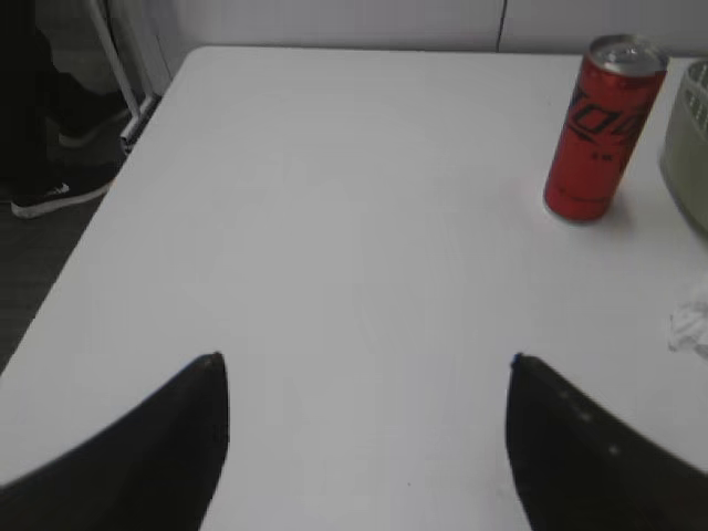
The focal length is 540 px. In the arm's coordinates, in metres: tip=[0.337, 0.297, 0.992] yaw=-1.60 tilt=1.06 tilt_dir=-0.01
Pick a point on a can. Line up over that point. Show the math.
Can: at (623, 69)
Spot straight below the gripper: below the image
Gap right in the image ≈ 0.185 m
Gap up in the image ≈ 0.300 m
Image right, in the arm's axes = (cos(yaw), sin(yaw)) = (cos(-1.60), sin(-1.60)) = (-0.029, -1.000)
Image up, in the arm's axes = (-sin(yaw), cos(yaw)) = (1.000, -0.029)
Move = gap right × image right + gap up × image up = 0.185 × (-0.029, -1.000) + 0.300 × (1.000, -0.029) = (0.295, -0.194) m
New position = tip + move = (0.337, 0.297) + (0.295, -0.194) = (0.632, 0.103) m
Distance to move = √(0.295² + (-0.194)²) = 0.353 m
Lined up already (within 0.02 m)? 0.353 ≥ 0.02, so no
